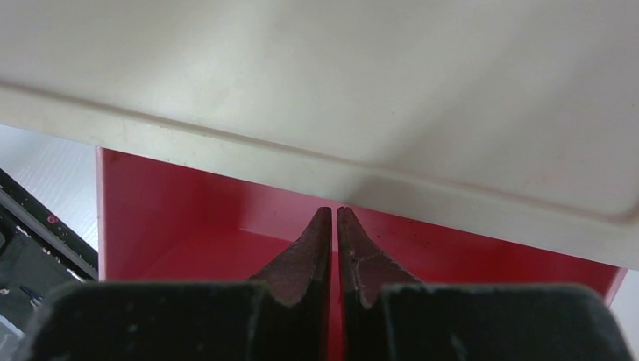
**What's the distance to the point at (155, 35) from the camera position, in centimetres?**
11.4

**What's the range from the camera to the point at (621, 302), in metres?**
0.332

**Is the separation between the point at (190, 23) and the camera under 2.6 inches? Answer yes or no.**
no

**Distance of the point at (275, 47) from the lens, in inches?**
4.4

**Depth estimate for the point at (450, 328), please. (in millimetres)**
31

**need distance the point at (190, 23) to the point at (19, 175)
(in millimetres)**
397

